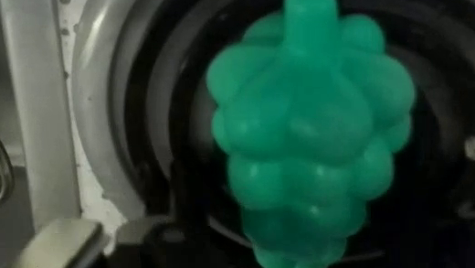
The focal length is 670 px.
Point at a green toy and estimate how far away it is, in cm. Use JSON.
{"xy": [312, 92], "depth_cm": 12.8}
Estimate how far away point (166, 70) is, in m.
0.174
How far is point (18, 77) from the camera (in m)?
0.192
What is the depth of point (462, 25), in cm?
15.3
